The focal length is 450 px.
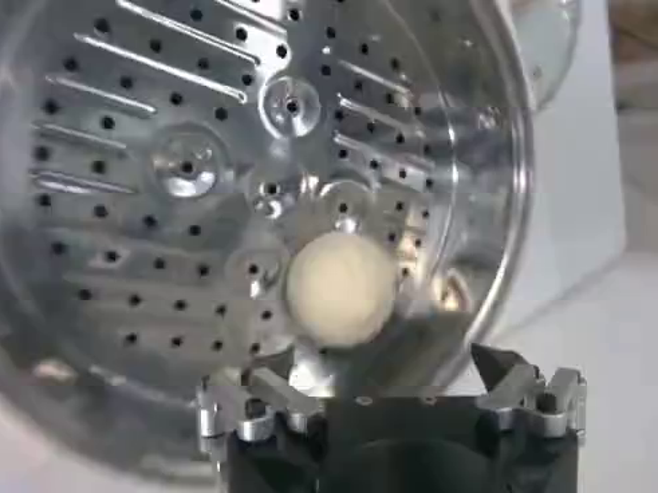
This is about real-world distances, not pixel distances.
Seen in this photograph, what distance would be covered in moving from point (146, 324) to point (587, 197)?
595 millimetres

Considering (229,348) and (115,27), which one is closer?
(115,27)

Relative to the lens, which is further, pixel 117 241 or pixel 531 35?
pixel 531 35

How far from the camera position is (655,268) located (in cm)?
61.6

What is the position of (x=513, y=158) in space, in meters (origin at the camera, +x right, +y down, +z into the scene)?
(0.118, -0.056, 0.275)

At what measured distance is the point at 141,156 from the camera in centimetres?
24.9

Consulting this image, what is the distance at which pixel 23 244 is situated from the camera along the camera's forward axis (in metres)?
0.233

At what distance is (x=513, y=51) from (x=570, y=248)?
1.439 feet

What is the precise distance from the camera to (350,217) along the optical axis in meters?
0.307

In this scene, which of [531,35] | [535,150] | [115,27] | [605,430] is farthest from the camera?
[531,35]

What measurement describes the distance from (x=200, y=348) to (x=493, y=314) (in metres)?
0.184

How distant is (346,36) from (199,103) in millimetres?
102

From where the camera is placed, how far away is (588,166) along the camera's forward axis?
23.54 inches

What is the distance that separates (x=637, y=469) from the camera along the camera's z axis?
36.2 cm

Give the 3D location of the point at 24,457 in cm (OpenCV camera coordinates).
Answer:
(-23.9, 16.7, 36.6)

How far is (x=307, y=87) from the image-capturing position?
277mm

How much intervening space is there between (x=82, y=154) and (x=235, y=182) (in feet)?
0.257

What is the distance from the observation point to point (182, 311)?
0.273 m

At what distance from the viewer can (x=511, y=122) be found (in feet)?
0.883

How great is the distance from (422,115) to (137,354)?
0.792ft

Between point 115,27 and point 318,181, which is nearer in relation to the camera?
point 115,27

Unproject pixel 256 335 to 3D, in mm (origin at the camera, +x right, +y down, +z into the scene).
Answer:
(-47, 58, 295)

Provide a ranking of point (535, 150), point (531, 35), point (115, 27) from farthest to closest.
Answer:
point (531, 35) → point (535, 150) → point (115, 27)
